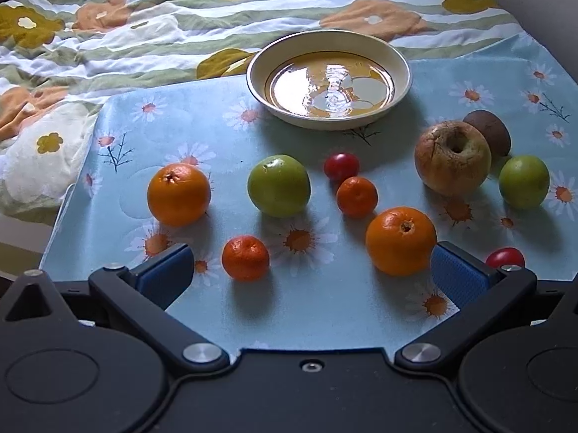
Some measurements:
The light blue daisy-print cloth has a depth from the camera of 0.282 meters.
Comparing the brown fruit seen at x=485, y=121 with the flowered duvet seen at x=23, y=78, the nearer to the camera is the brown fruit.
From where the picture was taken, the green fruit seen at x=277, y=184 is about 0.309 meters away.
